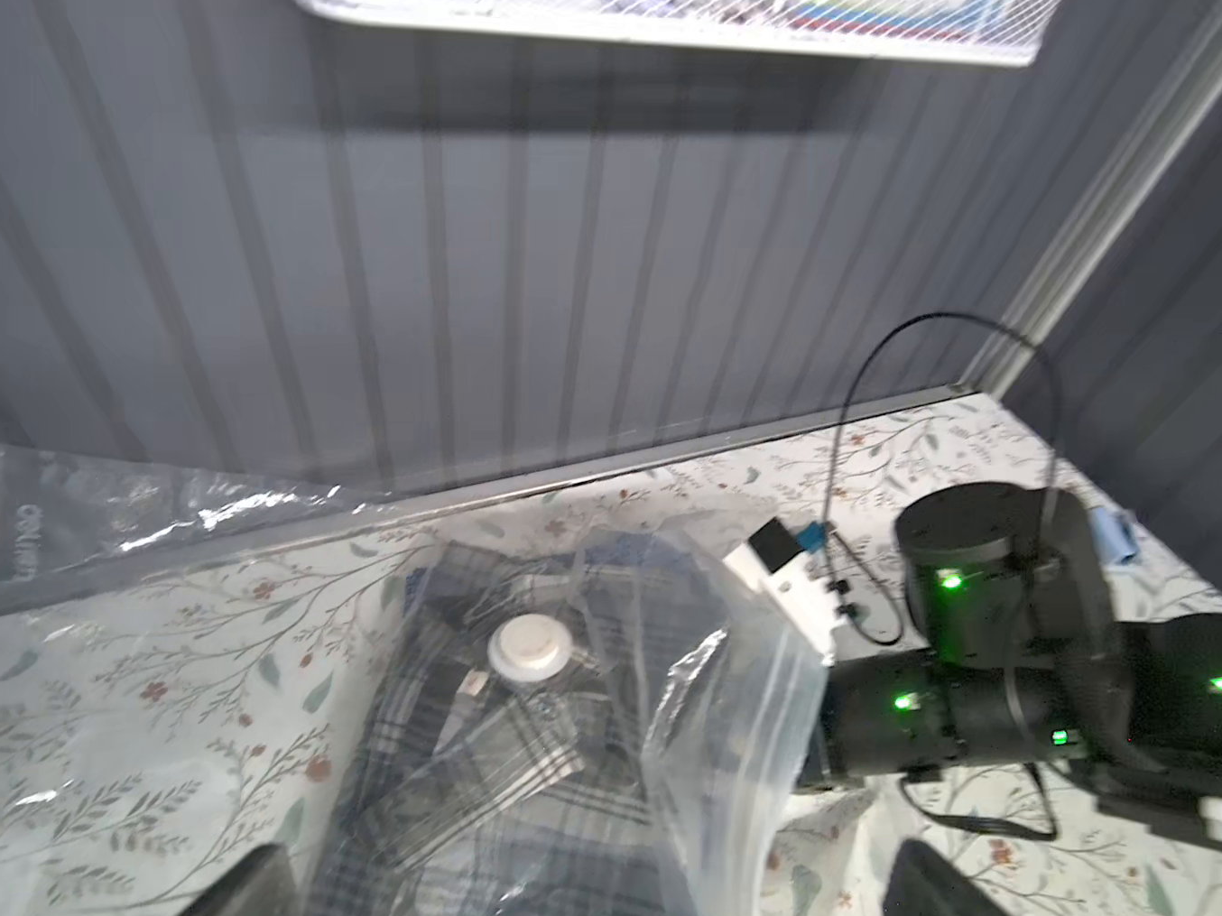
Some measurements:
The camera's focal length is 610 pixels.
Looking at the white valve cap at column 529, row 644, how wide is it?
Roughly 5.4 cm.
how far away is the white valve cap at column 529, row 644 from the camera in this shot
Roughly 38.8 cm.
